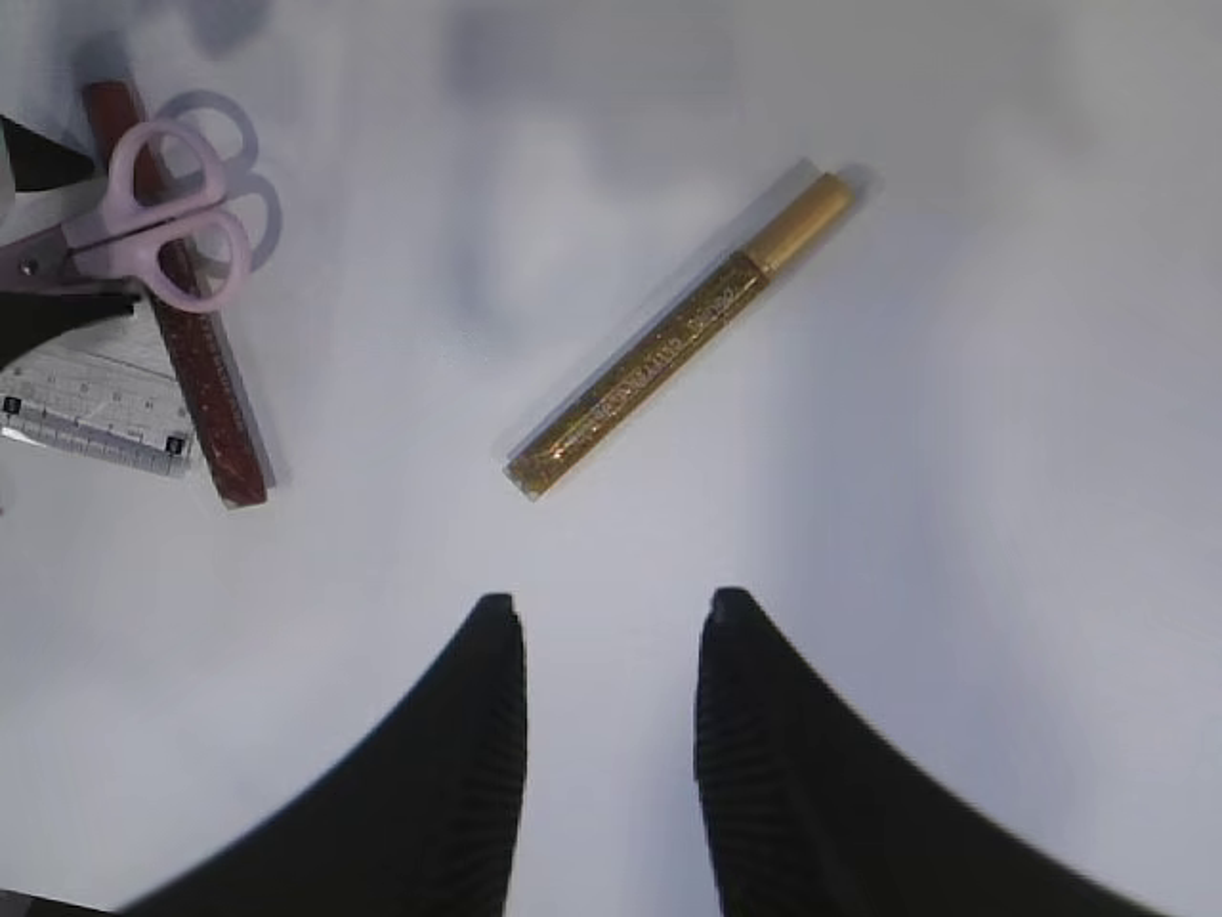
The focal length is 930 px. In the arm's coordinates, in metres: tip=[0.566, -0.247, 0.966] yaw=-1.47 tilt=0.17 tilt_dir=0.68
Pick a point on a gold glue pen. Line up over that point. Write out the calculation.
Gold glue pen: pixel (678, 344)
Spot straight below the gripper: (645, 353)
Gap right in the image: about 0.010 m
Gap up in the image: about 0.003 m
Image right, in the arm's axes = (cos(yaw), sin(yaw)) = (cos(-1.47), sin(-1.47)) = (0.101, -0.995)
Image up, in the arm's axes = (-sin(yaw), cos(yaw)) = (0.995, 0.101)
Move = gap right * image right + gap up * image up = 0.010 * (0.101, -0.995) + 0.003 * (0.995, 0.101) = (0.004, -0.010) m
Goal = tip + move = (0.566, -0.247) + (0.004, -0.010) = (0.570, -0.257) m
Distance to move = sqrt(0.004^2 + (-0.010)^2) = 0.011 m
Lined up already (within 0.02 m)? 0.011 < 0.02, so yes
